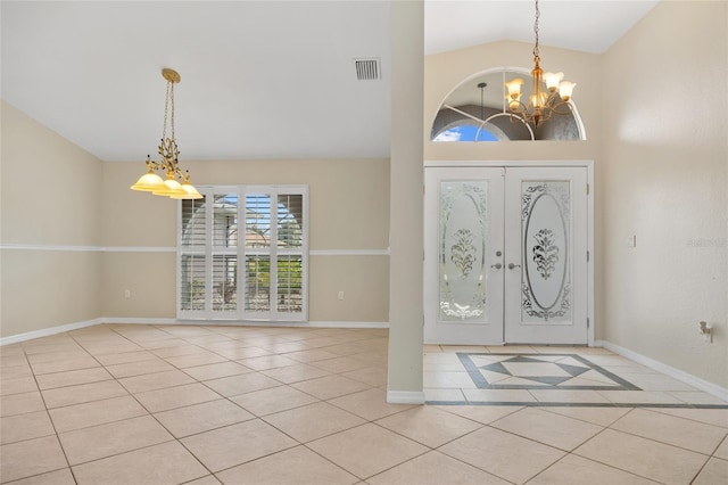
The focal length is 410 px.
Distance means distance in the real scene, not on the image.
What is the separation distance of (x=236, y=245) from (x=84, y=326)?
91.5 inches

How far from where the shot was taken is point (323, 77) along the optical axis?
4.24 m

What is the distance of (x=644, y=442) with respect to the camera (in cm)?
220

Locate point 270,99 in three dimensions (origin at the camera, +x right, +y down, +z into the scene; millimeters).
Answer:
(-1047, -1593, 4594)

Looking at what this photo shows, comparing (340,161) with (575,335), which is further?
(340,161)

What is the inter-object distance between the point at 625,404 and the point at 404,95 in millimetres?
2584

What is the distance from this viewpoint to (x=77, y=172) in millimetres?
5578

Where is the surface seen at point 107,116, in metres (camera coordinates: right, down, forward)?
(-3.09, -1.51, 4.96)

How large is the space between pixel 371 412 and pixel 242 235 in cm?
390

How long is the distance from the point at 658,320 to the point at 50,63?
6256mm

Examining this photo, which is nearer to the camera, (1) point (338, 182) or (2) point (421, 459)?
(2) point (421, 459)

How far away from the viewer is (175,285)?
5.94 metres

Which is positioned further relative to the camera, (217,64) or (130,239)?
(130,239)

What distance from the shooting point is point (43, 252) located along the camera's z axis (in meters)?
5.03

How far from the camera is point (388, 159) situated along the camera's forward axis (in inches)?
230

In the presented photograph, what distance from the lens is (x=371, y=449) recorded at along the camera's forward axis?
6.80ft

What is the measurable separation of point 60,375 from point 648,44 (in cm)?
598

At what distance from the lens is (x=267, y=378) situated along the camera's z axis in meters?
3.30

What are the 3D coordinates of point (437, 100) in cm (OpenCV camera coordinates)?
(87, -167, 486)

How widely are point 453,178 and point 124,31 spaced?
141 inches

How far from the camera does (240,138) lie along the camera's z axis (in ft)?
17.6

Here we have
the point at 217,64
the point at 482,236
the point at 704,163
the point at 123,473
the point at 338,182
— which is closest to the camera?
the point at 123,473

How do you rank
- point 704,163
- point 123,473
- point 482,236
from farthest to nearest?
point 482,236 → point 704,163 → point 123,473
